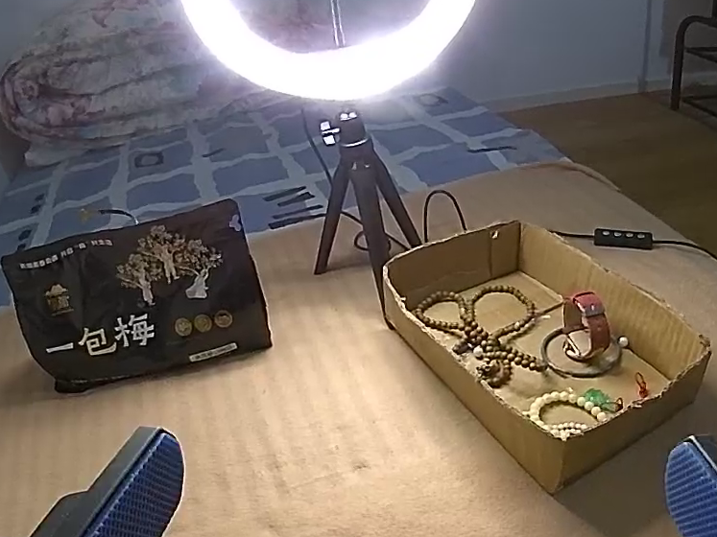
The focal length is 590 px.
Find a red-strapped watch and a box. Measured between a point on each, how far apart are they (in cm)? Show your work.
Red-strapped watch: pixel (585, 310), depth ≈ 47.2 cm
Box: pixel (669, 353), depth ≈ 46.5 cm
Difference in the image plane ≈ 8.4 cm
Depth difference = 47.2 − 46.5 = 0.7 cm
Straight-line distance = √(difference in the image plane² + depth difference²) = √(8.4² + 0.7²) = 8.4 cm
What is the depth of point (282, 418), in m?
0.470
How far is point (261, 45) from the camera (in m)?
0.460
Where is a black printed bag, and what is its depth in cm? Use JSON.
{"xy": [168, 292], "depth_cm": 49.8}
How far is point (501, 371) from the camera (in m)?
0.497
